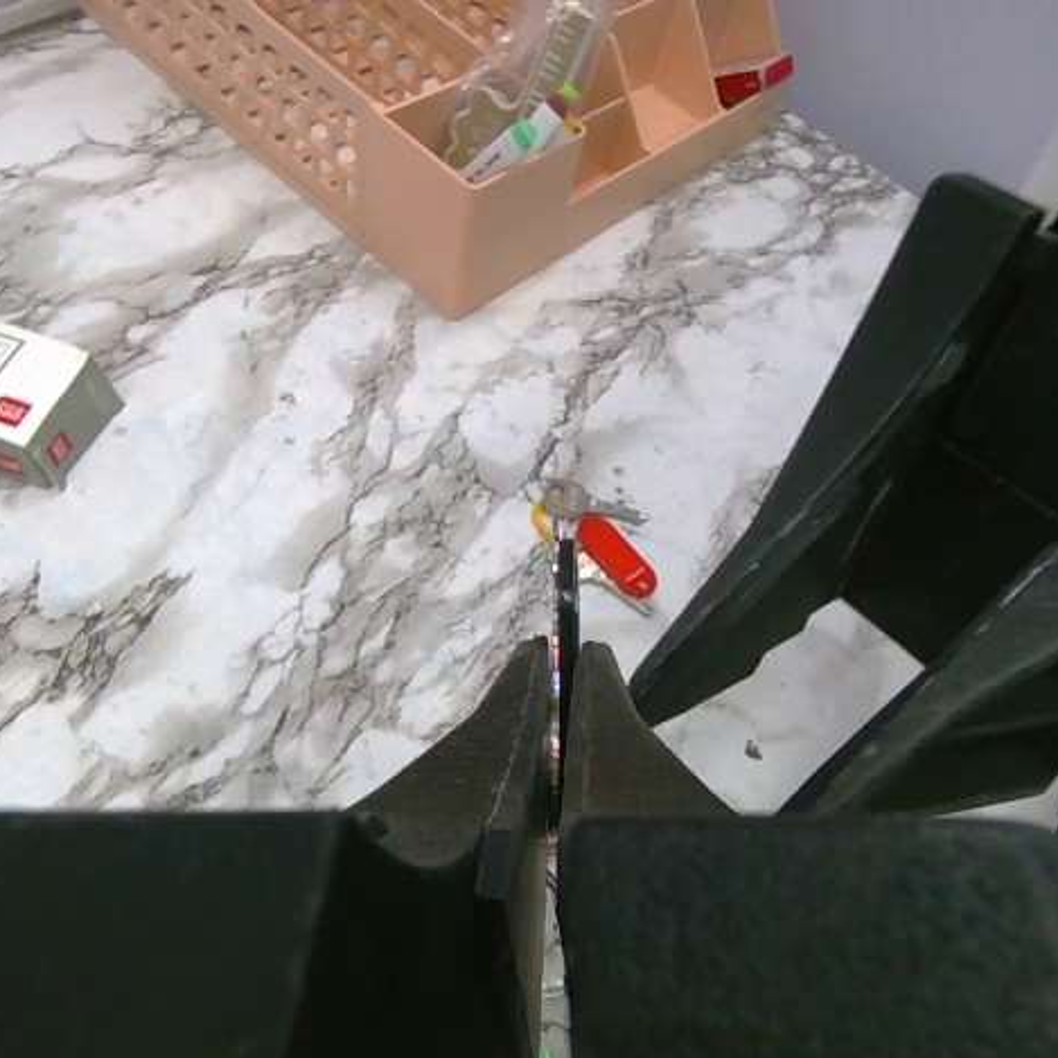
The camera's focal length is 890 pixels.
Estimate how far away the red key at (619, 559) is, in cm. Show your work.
True size ~ 5.2 cm
Edges: (580, 517), (653, 595)
Size in the image = sqrt((653 - 580)**2 + (595 - 517)**2) = 107 px
Depth = focal length * true size / size in the image = 890 * 5.2 / 107 = 43.3 cm
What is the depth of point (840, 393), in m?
0.175
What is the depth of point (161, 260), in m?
0.450
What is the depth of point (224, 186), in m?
0.486
